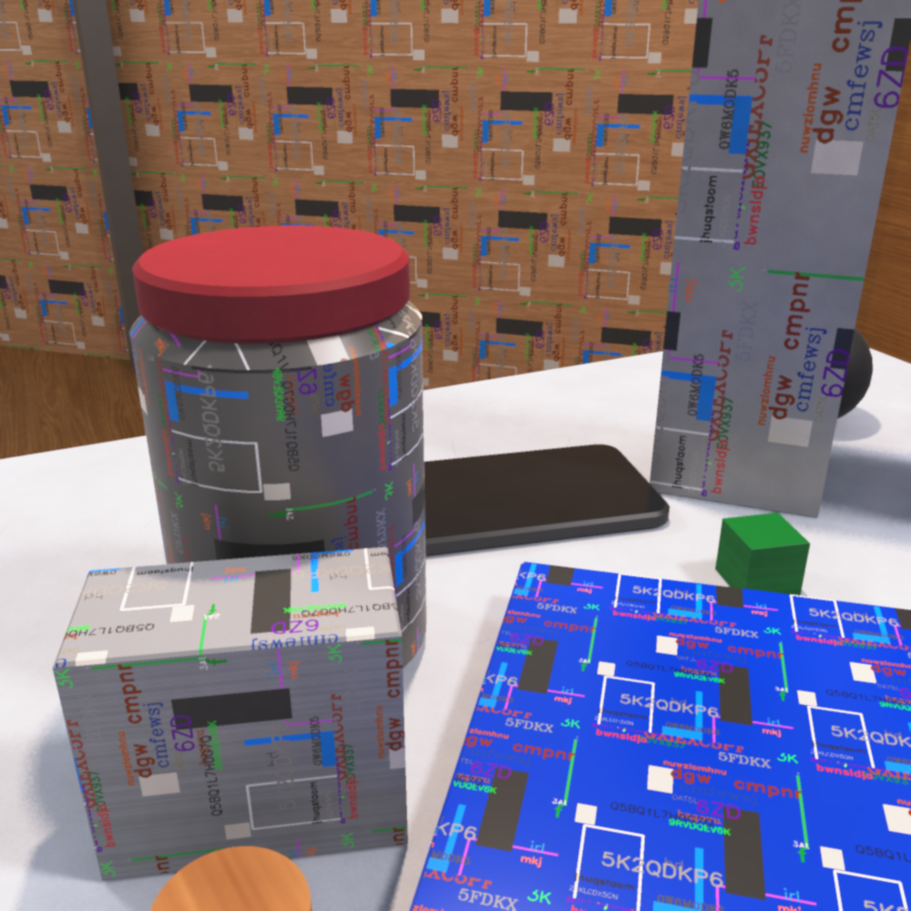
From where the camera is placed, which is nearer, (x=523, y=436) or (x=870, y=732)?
(x=870, y=732)

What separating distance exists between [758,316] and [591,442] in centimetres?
12.1

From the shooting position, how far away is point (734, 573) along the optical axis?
0.35m

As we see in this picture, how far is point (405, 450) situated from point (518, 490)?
142 millimetres

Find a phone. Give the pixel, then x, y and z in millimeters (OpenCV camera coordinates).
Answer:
[536,498], at (35, 19, 397)

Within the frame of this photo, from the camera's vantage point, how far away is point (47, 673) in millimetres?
305

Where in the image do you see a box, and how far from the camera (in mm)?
(237, 708), 215 mm

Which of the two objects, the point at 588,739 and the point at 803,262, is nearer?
the point at 588,739

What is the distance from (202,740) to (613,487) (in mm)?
235

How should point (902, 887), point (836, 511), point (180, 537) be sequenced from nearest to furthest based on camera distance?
1. point (902, 887)
2. point (180, 537)
3. point (836, 511)

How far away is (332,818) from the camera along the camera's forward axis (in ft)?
0.77

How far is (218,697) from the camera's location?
0.21 metres

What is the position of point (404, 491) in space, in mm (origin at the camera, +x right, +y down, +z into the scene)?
(-15, 11, 274)

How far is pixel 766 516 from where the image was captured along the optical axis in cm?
35.2

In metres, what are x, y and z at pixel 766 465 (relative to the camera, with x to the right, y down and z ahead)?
(0.133, 0.004, 0.396)

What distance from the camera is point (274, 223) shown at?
295.5 centimetres

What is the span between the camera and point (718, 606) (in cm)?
31.0

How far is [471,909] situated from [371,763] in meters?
0.04

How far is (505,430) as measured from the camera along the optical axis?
0.48 metres
